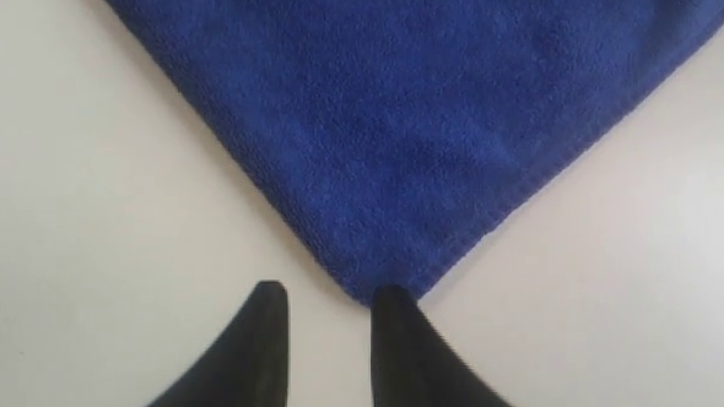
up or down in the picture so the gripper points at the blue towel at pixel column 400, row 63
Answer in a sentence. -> Shift up, then it points at the blue towel.
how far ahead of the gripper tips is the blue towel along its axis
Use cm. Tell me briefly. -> About 10.7 cm, forward only.
